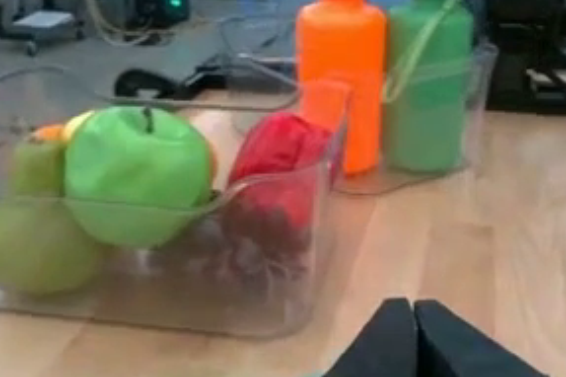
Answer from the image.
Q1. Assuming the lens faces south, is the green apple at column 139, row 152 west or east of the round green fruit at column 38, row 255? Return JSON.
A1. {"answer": "west"}

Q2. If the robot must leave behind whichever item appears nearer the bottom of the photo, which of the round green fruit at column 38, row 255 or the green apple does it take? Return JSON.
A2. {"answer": "the green apple"}

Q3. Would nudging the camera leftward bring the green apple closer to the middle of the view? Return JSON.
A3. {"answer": "yes"}

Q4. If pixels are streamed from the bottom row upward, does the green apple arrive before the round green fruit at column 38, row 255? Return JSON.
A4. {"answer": "no"}

